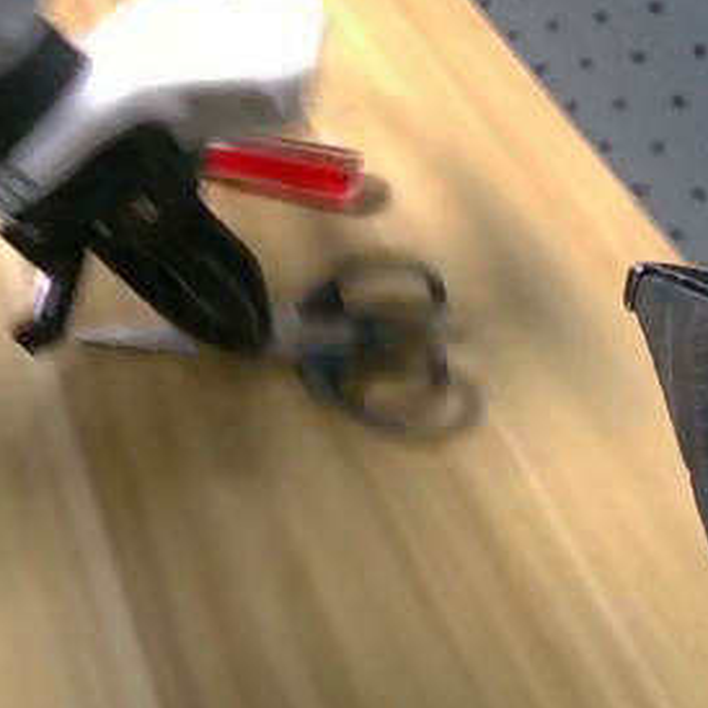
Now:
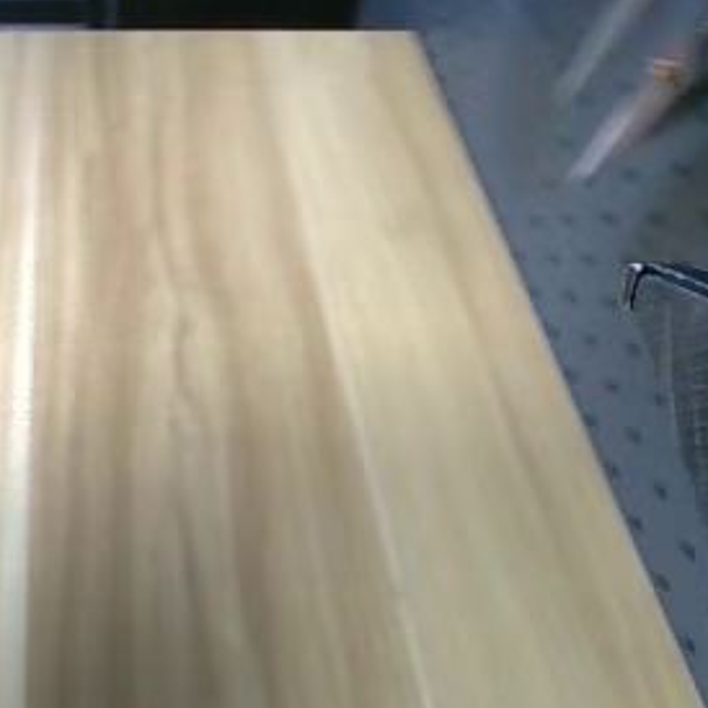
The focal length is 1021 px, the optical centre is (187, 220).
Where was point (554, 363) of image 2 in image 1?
[493, 28]
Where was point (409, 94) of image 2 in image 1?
out of view
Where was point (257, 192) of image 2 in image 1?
out of view
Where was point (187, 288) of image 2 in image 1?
hidden
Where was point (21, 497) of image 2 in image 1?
[21, 277]
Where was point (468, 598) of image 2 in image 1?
[467, 247]
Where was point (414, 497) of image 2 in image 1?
[394, 177]
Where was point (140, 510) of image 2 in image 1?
hidden
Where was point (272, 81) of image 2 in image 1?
out of view
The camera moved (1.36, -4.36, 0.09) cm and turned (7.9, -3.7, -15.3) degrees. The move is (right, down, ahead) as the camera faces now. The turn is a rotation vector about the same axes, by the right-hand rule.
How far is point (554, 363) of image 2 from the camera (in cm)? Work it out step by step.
In image 1: (493, 28)
Lens distortion: small
Corrected for the turn = (493, 28) rotated by (-7.9, 3.7, 15.3) degrees = (584, 264)
Disparity in y = 264 − 363 = -99 px
Pixels from centre = 264 − 220 = 44 px
Depth = (focal length × move down − pixels from centre × move ahead) / disparity = (1021 × (-4.36) − 44 × 0.09) / (-99) = (-4451.56 − 3.96) / (-99) = -4455.52 / (-99) = 45.0 cm
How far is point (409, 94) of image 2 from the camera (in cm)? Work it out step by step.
In image 1: out of view, so can't triangulate
Estimated depth ≈ 59.6 cm
